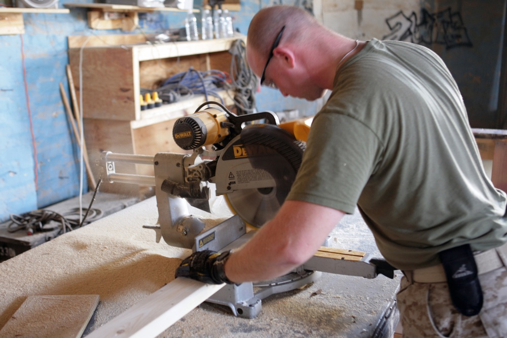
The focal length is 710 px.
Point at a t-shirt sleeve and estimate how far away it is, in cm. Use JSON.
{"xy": [336, 162], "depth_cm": 169.3}
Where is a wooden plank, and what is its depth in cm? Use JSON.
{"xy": [184, 48], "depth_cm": 344.1}
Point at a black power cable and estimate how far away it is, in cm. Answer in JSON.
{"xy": [50, 216], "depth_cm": 301.2}
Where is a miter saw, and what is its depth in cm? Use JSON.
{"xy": [244, 189], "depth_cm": 212.3}
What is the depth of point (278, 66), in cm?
188.7
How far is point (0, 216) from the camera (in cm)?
306.4
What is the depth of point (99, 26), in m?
3.356
